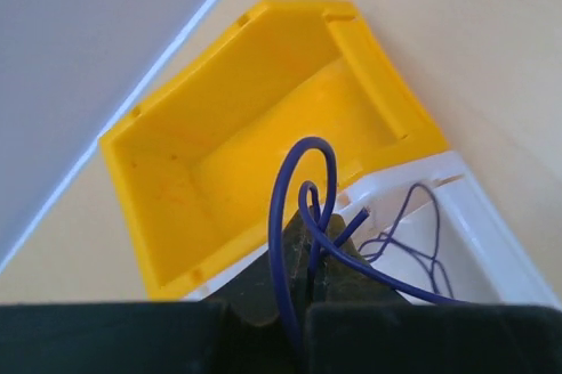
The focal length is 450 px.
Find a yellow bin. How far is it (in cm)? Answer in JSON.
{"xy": [300, 70], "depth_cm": 31.0}
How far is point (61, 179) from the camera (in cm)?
40.3
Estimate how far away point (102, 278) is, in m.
0.366
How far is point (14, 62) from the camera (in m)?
0.309
